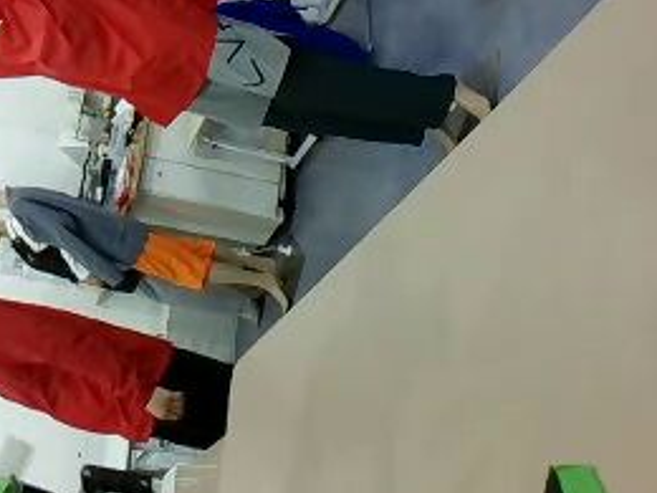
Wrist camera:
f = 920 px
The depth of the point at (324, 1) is 4.10 metres.
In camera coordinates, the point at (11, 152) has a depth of 5.23 metres.
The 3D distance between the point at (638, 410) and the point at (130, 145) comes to 4.04 metres.
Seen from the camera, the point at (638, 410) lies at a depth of 0.44 metres.
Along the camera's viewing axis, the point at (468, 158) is 0.69 metres out.
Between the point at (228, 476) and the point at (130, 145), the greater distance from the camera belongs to the point at (130, 145).
